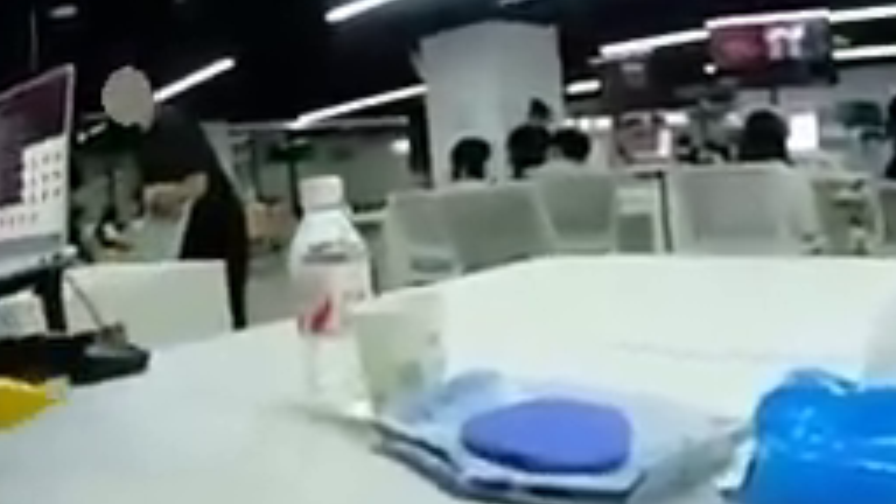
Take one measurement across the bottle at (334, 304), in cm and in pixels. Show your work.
True span ~ 18.1 cm
Opposite edges: (316, 176), (350, 408)
Span in pixels = sqrt((350 - 316)**2 + (408 - 176)**2) = 234 px
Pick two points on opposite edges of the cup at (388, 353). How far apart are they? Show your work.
True span ~ 6.1 cm
Opposite edges: (357, 359), (444, 345)
Span in pixels = sqrt((444 - 357)**2 + (359 - 345)**2) = 88 px
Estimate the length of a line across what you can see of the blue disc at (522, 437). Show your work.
True span ~ 10.1 cm
Opposite edges: (463, 437), (631, 437)
Span in pixels = 631 - 463 = 168 px
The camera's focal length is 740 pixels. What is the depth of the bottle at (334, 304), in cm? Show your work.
Distance from the camera = focal length * true span / span in pixels = 740 * 18.1 / 234 = 57.2 cm
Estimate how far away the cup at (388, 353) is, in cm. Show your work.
Distance from the camera = focal length * true span / span in pixels = 740 * 6.1 / 88 = 51.3 cm
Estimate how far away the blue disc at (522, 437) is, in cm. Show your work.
Distance from the camera = focal length * true span / span in pixels = 740 * 10.1 / 168 = 44.5 cm
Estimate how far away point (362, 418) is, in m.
0.541
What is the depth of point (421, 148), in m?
5.379
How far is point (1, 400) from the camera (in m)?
0.365
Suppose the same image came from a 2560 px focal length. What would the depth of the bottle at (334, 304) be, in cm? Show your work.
Distance from the camera = focal length * true span / span in pixels = 2560 * 18.1 / 234 = 198.0 cm
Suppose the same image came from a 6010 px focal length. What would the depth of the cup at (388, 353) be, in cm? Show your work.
Distance from the camera = focal length * true span / span in pixels = 6010 * 6.1 / 88 = 416.6 cm
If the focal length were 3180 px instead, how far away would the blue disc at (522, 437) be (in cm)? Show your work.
Distance from the camera = focal length * true span / span in pixels = 3180 * 10.1 / 168 = 191.2 cm
